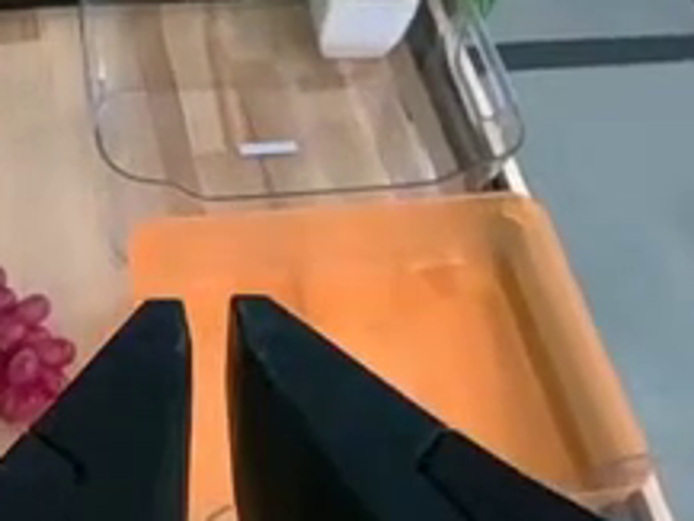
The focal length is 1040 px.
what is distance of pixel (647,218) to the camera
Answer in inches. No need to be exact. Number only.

74

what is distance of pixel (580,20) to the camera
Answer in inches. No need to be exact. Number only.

84

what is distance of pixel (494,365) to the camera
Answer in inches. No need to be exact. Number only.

26

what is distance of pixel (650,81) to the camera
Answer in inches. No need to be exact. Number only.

81

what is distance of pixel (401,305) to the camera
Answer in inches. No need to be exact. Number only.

27

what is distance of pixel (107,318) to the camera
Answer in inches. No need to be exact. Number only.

25

